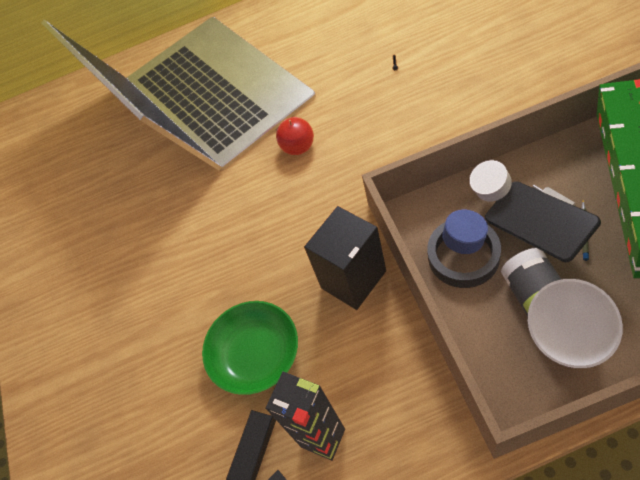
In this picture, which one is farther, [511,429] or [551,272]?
[551,272]

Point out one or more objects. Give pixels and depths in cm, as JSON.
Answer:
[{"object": "cap", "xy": [490, 181], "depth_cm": 87.3}, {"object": "bowl", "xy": [575, 323], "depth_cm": 74.1}]

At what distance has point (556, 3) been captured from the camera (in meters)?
1.10

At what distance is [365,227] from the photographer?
2.630ft

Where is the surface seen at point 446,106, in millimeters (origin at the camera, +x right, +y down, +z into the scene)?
(204, -216, 1032)

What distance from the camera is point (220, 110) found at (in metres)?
1.10

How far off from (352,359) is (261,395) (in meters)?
0.13

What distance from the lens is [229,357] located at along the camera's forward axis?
874 millimetres

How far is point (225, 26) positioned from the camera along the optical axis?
1.22 m

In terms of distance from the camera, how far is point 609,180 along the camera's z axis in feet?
2.97

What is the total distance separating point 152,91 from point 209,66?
11.3cm

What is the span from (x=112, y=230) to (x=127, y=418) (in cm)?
31.6

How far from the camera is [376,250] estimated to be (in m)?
0.83

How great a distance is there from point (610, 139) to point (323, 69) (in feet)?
1.65

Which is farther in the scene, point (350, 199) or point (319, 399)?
point (350, 199)

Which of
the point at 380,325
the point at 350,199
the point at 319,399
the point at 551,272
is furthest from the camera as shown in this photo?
the point at 350,199

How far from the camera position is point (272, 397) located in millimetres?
653

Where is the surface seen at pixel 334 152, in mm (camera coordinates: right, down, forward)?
(23, -141, 1027)
